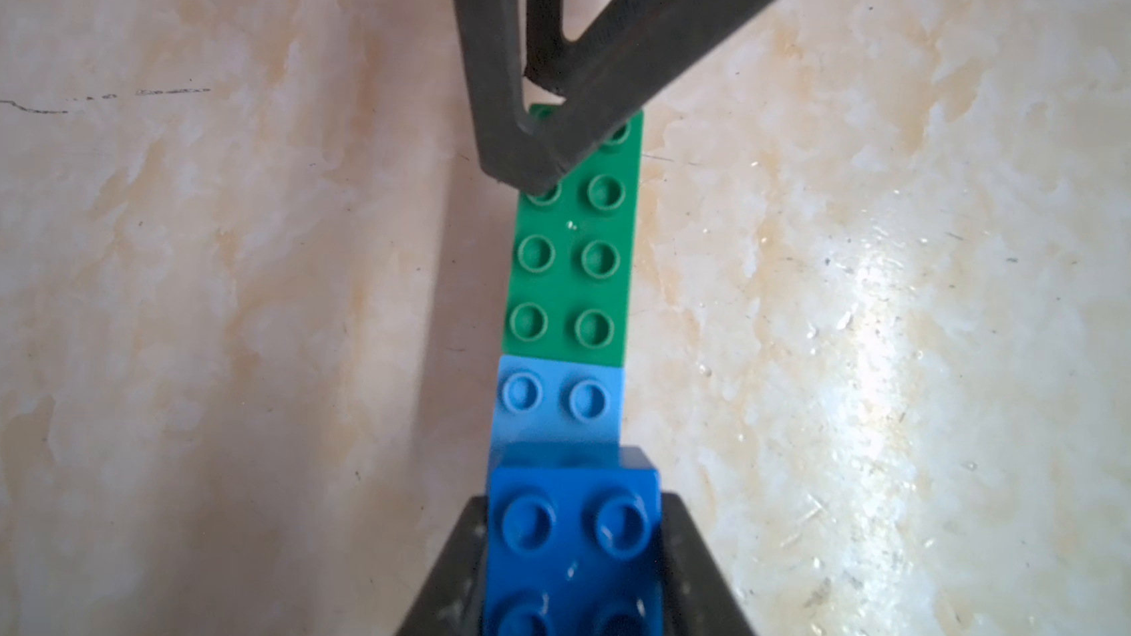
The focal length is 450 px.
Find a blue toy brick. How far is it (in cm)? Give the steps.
Pixel: (557, 399)
Edges: (494, 408), (620, 422)
Size in pixels = √((620 - 494)² + (422 - 408)²) = 127 px
True size ≈ 2.9 cm
Depth = focal length · true size / size in pixels = 450 · 2.9 / 127 = 10.3 cm
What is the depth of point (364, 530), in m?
0.185
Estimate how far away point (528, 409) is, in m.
0.100
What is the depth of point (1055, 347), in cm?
17.0
